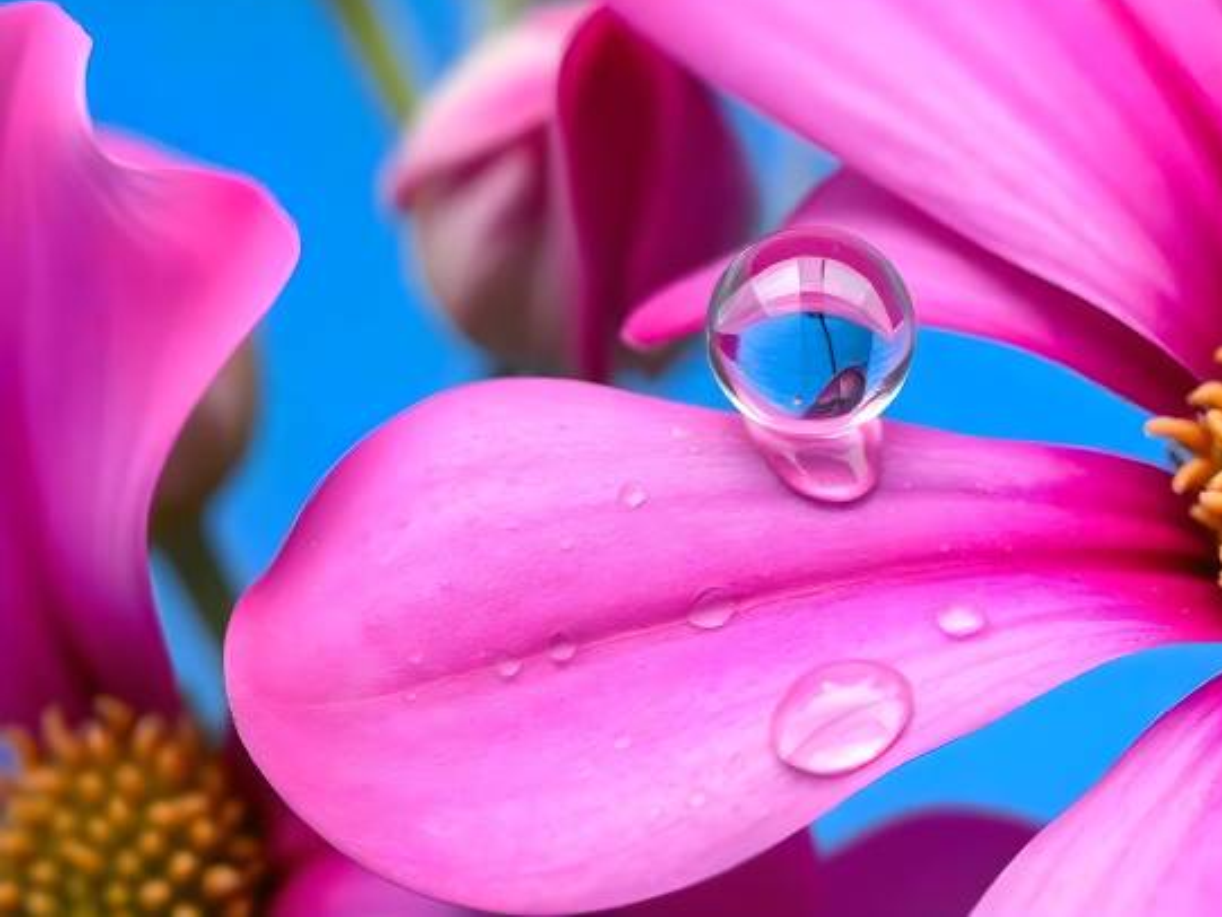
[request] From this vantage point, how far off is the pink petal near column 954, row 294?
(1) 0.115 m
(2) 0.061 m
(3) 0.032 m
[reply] 1
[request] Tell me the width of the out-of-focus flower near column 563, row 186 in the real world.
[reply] 0.012 m.
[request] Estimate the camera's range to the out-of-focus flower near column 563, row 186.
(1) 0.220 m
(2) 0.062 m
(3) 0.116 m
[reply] 3
